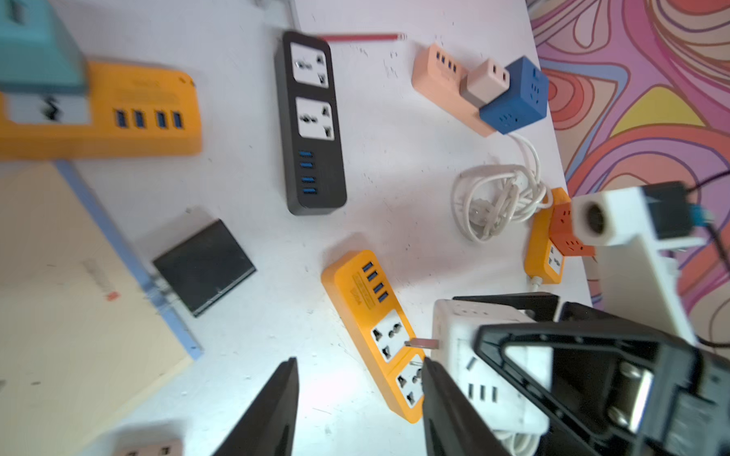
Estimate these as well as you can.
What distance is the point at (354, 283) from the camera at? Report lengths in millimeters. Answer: 249 millimeters
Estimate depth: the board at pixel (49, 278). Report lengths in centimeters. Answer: 16.7 centimeters
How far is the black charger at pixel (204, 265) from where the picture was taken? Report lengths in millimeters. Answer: 192 millimeters
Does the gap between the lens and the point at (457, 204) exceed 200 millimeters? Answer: Yep
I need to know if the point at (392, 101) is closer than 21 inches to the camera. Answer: Yep
